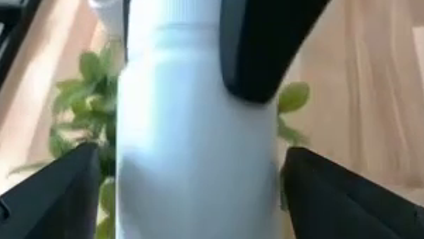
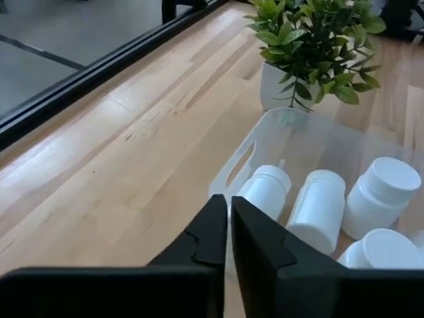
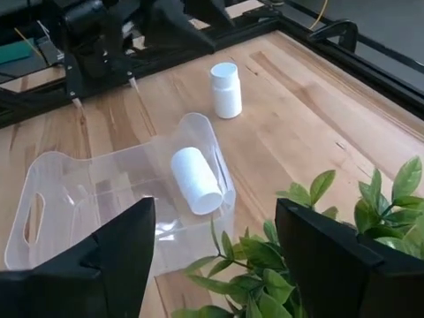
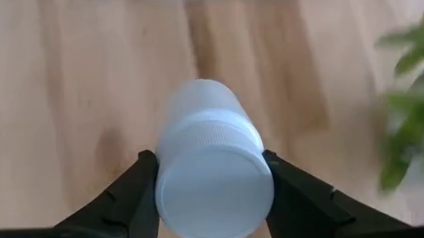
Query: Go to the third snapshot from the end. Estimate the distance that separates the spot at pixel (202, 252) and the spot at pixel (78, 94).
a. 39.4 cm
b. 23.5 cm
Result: a
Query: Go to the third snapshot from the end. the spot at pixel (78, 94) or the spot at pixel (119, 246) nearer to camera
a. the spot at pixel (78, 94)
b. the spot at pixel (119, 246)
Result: b
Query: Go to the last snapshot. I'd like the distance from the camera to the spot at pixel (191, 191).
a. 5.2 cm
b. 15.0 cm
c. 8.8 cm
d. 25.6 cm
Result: c
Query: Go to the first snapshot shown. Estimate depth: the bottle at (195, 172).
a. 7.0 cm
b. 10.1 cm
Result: b
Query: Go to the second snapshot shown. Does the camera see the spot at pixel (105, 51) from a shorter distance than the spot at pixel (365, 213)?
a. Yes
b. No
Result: b
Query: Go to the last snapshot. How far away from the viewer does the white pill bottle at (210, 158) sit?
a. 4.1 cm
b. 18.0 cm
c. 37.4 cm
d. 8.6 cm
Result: d
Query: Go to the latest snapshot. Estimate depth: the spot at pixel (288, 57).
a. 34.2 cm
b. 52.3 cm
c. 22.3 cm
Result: c
